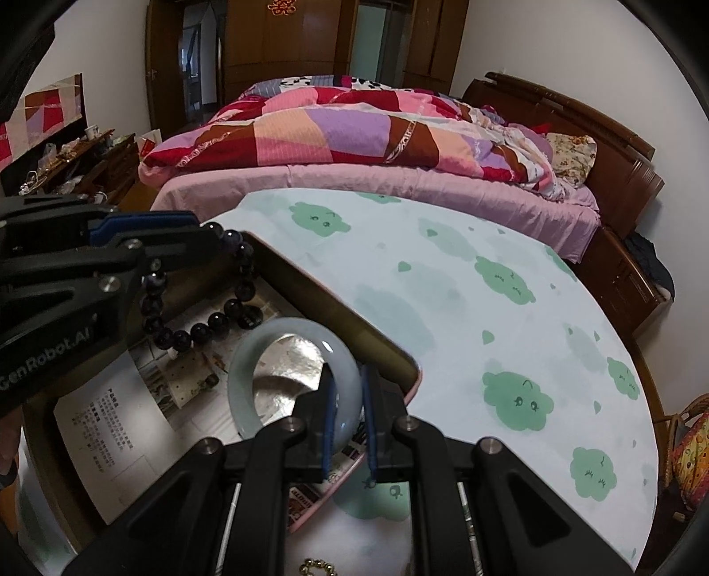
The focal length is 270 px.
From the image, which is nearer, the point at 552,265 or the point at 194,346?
the point at 194,346

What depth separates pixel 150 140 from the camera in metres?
1.79

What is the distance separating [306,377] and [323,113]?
80.2 cm

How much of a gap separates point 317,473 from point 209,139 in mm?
844

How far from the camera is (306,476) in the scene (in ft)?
0.21

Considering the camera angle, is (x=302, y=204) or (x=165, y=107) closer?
(x=302, y=204)

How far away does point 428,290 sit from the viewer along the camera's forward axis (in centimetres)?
21.1

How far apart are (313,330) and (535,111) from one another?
2225 mm

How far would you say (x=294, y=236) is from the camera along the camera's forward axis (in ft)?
0.76

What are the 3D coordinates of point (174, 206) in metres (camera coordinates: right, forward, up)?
(-0.479, 0.615, 0.267)

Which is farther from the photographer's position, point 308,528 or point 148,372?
point 148,372

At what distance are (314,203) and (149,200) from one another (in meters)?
1.75

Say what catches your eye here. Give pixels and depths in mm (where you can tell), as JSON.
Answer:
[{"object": "cloud-print cloth", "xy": [510, 310], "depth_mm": 205}, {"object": "pale jade bangle", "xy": [266, 341]}, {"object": "tin", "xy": [337, 306], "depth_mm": 144}, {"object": "wicker chair", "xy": [668, 452]}]

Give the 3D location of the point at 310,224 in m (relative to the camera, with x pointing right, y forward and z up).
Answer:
(-0.033, 0.244, 0.072)

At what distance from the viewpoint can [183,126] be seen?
2651 mm

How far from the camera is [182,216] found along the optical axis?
114 millimetres

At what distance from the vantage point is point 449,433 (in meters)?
0.14

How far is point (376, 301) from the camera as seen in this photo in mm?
200
